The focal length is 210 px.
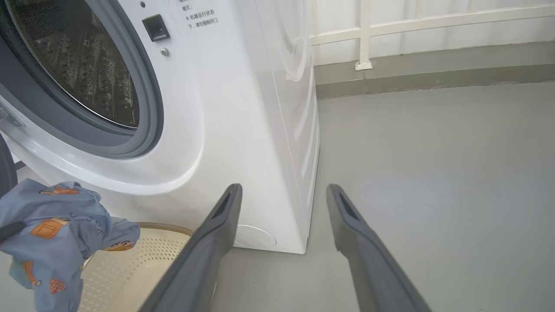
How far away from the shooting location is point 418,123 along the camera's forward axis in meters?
0.696

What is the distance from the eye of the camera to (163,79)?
246 mm

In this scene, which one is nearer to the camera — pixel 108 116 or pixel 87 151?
pixel 87 151

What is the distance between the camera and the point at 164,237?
1.520ft

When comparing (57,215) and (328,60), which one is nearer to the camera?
(57,215)

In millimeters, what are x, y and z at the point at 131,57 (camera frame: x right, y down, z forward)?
(-163, -110, 231)

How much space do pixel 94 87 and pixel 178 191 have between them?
410 millimetres

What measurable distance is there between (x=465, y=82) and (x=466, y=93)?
0.060 meters

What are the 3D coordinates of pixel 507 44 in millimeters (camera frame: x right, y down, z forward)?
(976, -473, 836)

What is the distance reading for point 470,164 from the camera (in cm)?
53.3

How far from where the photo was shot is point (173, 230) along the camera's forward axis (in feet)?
1.417

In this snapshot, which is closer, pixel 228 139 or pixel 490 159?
pixel 228 139

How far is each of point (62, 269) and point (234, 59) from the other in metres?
0.313

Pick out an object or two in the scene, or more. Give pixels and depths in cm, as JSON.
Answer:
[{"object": "steel drum", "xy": [87, 65], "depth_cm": 51.9}, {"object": "low kerb", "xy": [390, 65], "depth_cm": 91.8}]

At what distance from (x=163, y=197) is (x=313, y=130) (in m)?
0.372

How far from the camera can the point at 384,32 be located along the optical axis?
843mm

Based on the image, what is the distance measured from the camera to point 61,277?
0.232 metres

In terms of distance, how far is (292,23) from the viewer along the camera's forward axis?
1.115 feet
